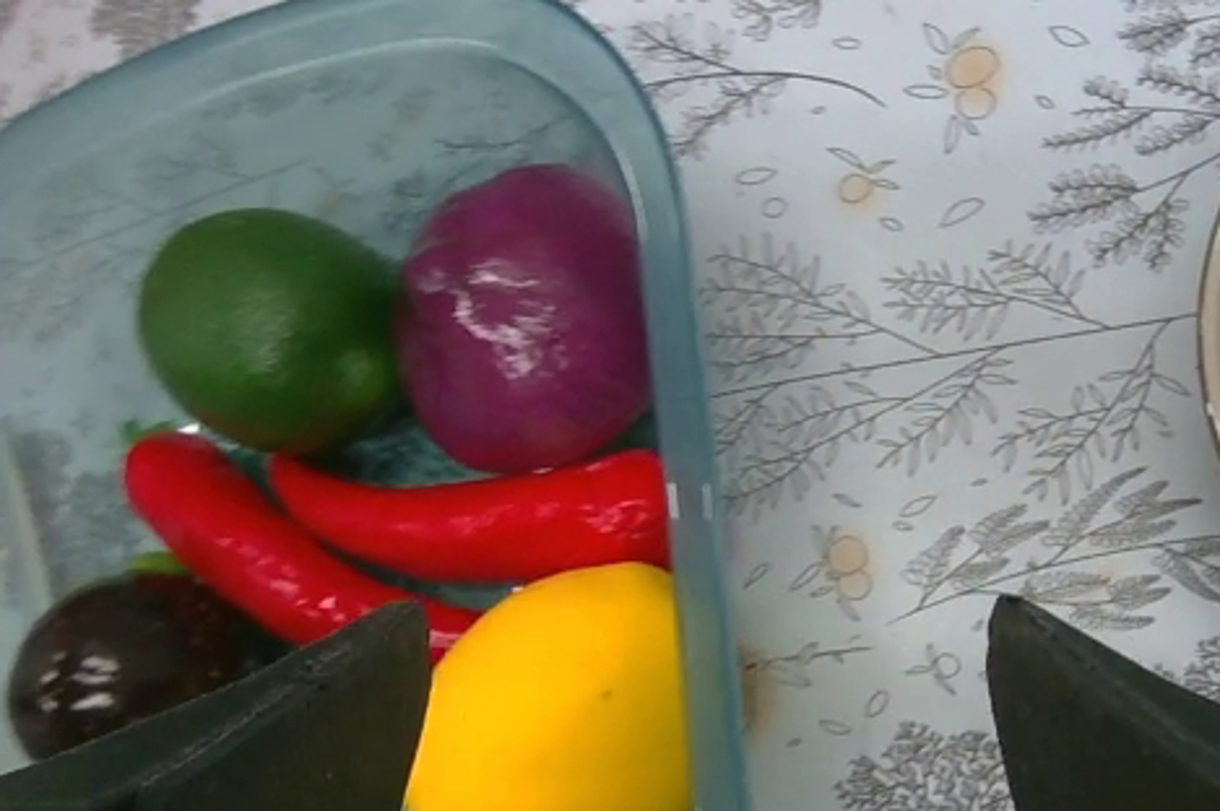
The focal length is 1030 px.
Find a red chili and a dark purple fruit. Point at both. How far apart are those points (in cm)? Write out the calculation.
Red chili: pixel (204, 508), depth ≈ 28.4 cm
Dark purple fruit: pixel (133, 645), depth ≈ 26.8 cm
Difference in the image plane ≈ 3.8 cm
Depth difference = 28.4 − 26.8 = 1.6 cm
Straight-line distance = √(difference in the image plane² + depth difference²) = √(3.8² + 1.6²) = 4.1 cm
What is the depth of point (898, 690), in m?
0.251
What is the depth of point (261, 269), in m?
0.260
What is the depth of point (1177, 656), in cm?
23.0
